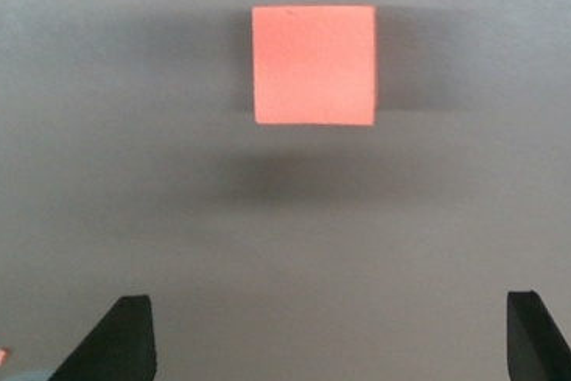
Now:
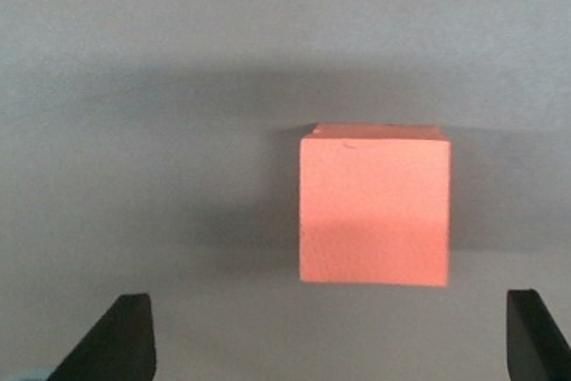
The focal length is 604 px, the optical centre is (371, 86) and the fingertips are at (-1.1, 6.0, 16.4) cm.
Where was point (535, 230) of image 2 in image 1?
[460, 94]
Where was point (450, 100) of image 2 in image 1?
out of view
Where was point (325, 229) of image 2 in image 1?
[275, 80]
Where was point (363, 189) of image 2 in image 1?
[304, 46]
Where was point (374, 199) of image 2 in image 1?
[313, 55]
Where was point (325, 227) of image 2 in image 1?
[275, 79]
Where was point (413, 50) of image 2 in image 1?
out of view
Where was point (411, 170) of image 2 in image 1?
[343, 31]
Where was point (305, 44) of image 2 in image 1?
out of view
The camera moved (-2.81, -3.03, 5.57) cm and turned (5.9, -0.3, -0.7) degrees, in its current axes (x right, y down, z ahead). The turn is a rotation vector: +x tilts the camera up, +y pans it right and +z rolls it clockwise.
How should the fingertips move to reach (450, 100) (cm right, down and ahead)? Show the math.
Match in image 1: out of view, so can't triangulate
Estimated depth ≈ 29.7 cm
Right of the camera = (x - centre x) × depth / focal length = (450 - 371) × 29.7 / 604 = 3.9 cm
Down from the camera = (y - centre y) × depth / focal length = (100 - 86) × 29.7 / 604 = 0.7 cm
Offset = (right, down, depth) - fingertips = (3.9, 0.7, 29.7) - (-1.1, 6.0, 16.4) = (5.0, -5.3, 13.3) cm
Between the fingers? no
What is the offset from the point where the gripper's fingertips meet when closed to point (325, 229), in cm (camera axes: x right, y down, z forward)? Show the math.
Match in image 1: (275, 80)
Lens distortion: small
With the camera's turn undone = (275, 80) rotated by (-5.9, 0.3, 0.7) degrees = (278, 141)
Parallax in y = 141 - 229 = -88 px
Pixels from centre = 141 - 86 = 55 px
Depth = (focal length × move down - pixels from centre × move ahead) / parallax = (604 × (-3.03) - 55 × 5.57) / (-88) = (-1830.12 - 306.35) / (-88) = -2136.47 / (-88) = 24.3 cm
Right of the camera = (x - centre x) × depth / focal length = (325 - 371) × 24.3 / 604 = -1.9 cm
Down from the camera = (y - centre y) × depth / focal length = (229 - 86) × 24.3 / 604 = 5.8 cm
Offset = (right, down, depth) - fingertips = (-1.9, 5.8, 24.3) - (-1.1, 6.0, 16.4) = (-0.8, -0.2, 7.9) cm
Between the fingers? no
